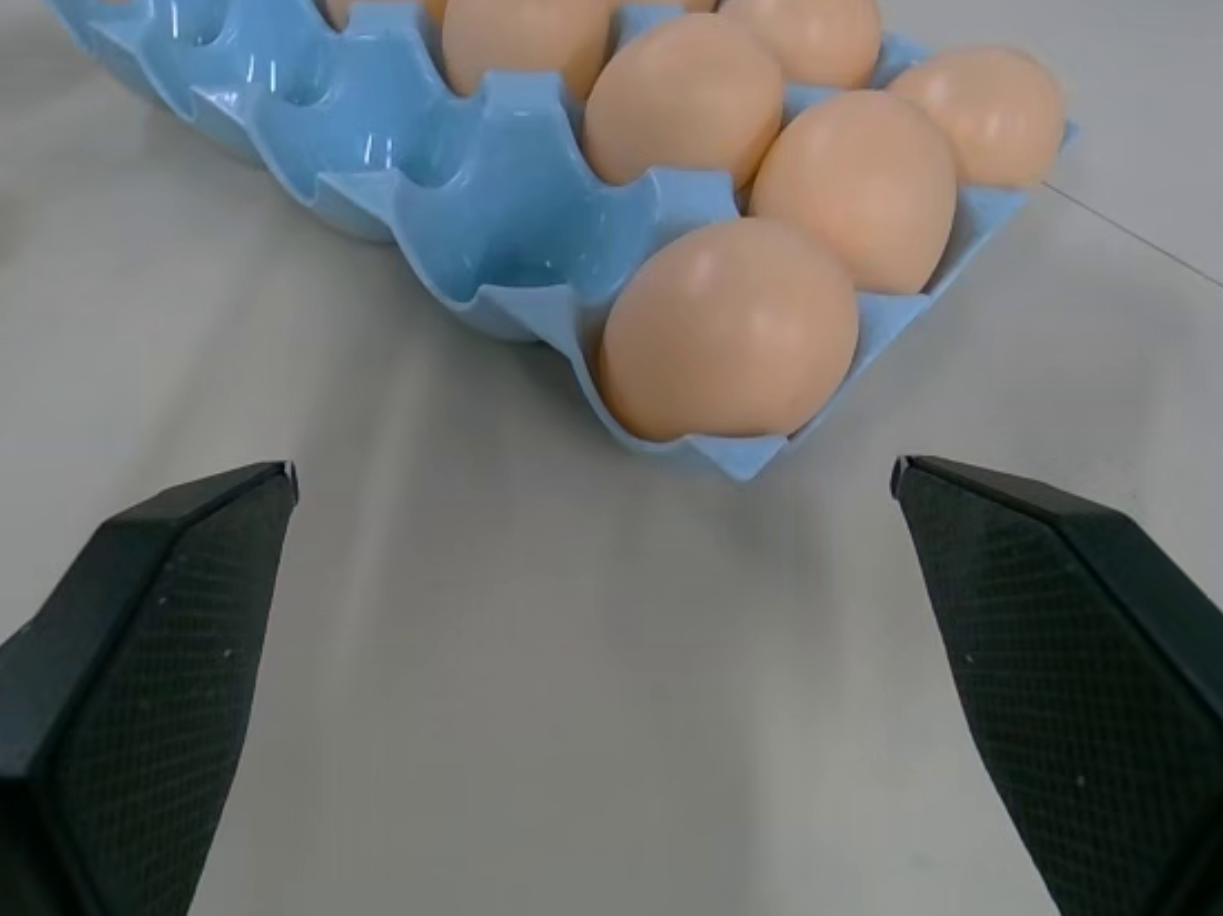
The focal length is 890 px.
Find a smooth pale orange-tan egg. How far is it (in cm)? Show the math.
Location: (732, 332)
Edge pixels: (603, 335), (856, 322)
Apparent size = sqrt((856 - 603)^2 + (335 - 322)^2) = 253 px
Actual size: about 4.4 cm
Distance = focal length * actual size / apparent size = 890 * 4.4 / 253 = 15.5 cm
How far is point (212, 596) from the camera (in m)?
0.078
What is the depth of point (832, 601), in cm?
16.0
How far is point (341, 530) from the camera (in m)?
0.169
